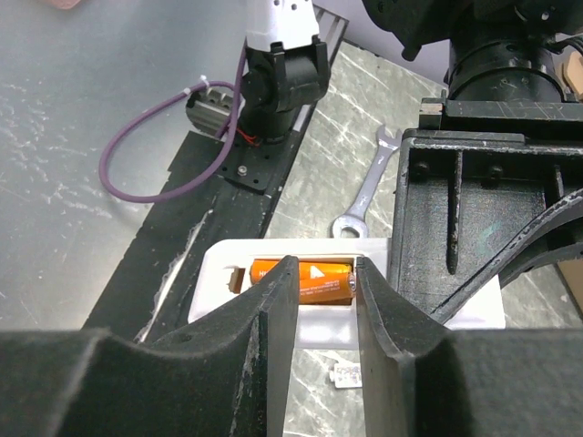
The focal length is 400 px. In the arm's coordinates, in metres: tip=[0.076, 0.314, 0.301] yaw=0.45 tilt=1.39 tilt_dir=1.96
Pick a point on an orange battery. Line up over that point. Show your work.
Orange battery: pixel (312, 270)
Where the gripper would land: (314, 279)
Offset right in the picture ≈ 0.000 m
Offset up in the picture ≈ 0.004 m
Picture right, in the arm's axes = (cos(yaw), sin(yaw)) = (cos(0.45), sin(0.45)) = (0.900, 0.435)
Picture up, in the arm's axes = (-sin(yaw), cos(yaw)) = (-0.435, 0.900)
Move = offset right · picture right + offset up · picture up = 0.000 · (0.900, 0.435) + 0.004 · (-0.435, 0.900) = (-0.002, 0.004) m
Goal = tip + move = (0.076, 0.314) + (-0.002, 0.004) = (0.074, 0.318) m
Length of the move = √((-0.002)² + 0.004²) = 0.004 m
Already lined up (within 0.02 m)? 0.004 < 0.02, so yes
